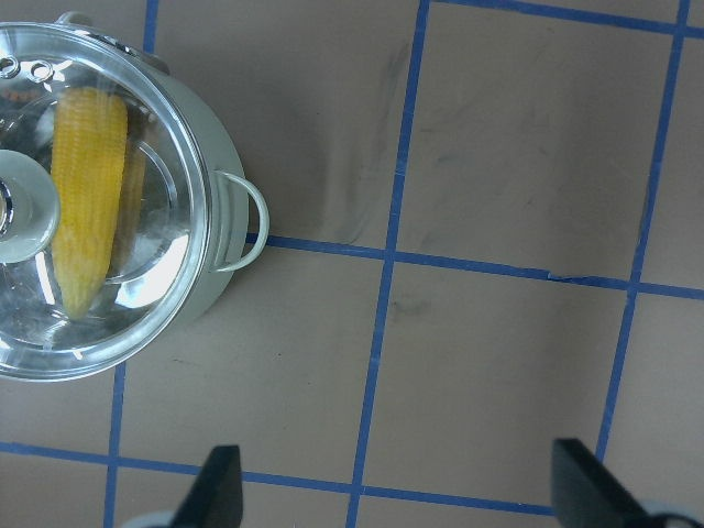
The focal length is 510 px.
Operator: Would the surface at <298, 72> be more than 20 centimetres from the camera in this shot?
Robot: yes
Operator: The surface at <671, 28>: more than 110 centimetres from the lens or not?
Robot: no
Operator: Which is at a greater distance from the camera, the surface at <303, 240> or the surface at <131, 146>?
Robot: the surface at <303, 240>
